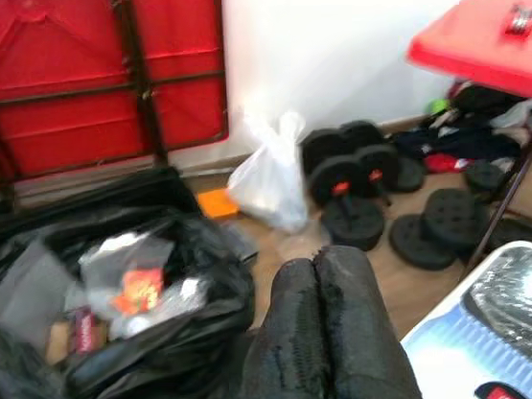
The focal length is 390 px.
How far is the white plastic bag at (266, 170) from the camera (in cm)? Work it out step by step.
Physical size ≈ 31.2 cm
Edges: (266, 120), (268, 224)
Size in pixels = √((268 - 266)² + (224 - 120)²) = 104 px
Depth = focal length × physical size / size in pixels = 390 × 31.2 / 104 = 117.0 cm
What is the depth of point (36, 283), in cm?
73.2
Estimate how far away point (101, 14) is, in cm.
86.7
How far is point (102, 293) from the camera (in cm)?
79.6
